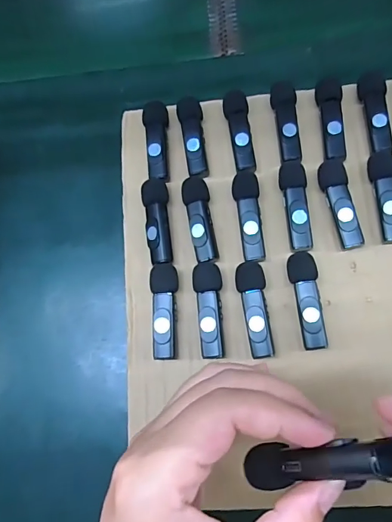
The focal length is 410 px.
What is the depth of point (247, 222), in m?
0.287
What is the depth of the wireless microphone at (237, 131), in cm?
30.9
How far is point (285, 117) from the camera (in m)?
0.301
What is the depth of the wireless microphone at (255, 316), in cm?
27.9
